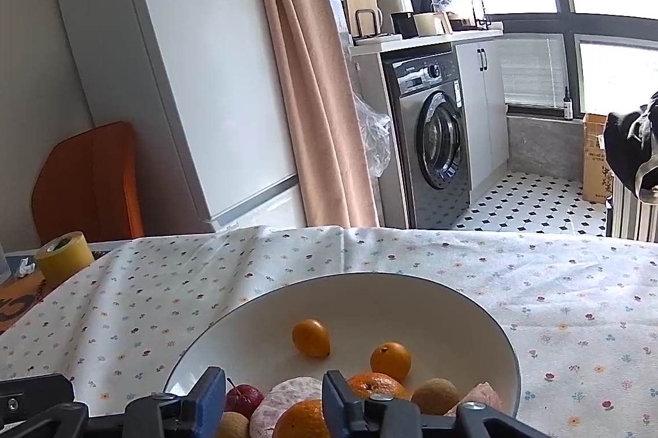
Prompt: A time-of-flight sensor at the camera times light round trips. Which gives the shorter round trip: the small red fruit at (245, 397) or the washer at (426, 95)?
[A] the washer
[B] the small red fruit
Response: [B] the small red fruit

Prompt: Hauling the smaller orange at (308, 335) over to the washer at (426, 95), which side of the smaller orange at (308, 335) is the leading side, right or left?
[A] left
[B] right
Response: [B] right

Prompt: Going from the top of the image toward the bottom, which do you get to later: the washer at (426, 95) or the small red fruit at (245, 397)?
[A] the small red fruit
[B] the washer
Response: [A] the small red fruit

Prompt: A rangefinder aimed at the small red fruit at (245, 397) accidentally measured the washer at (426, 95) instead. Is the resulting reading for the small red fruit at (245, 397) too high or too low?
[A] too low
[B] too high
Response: [B] too high

